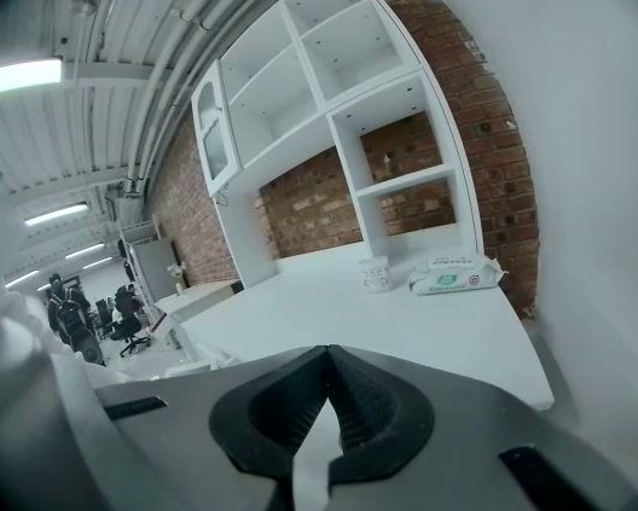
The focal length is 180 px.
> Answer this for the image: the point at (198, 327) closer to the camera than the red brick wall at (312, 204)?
yes
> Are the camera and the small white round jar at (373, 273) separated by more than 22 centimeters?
yes
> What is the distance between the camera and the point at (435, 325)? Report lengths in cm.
24.2 centimeters
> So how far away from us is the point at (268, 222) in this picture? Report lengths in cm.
109.6 centimeters
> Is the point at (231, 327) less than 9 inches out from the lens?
no
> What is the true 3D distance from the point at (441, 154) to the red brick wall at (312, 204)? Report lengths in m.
0.610 meters
